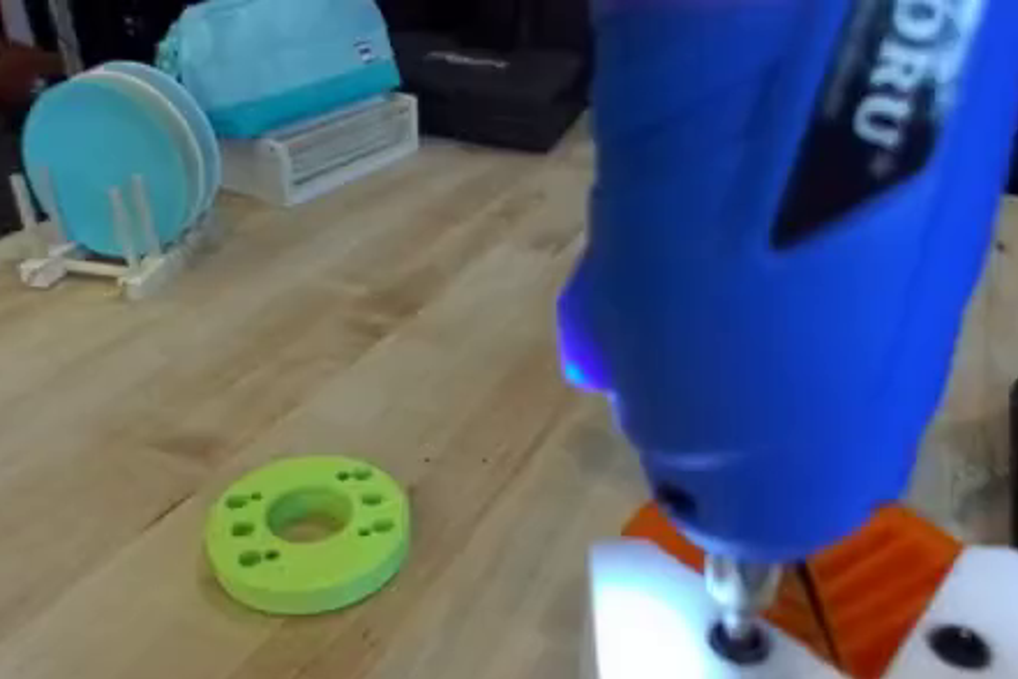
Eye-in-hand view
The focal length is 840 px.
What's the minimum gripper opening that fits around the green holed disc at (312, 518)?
9 centimetres
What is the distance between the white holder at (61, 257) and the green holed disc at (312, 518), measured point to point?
33 centimetres
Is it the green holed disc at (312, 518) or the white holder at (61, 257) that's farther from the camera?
the white holder
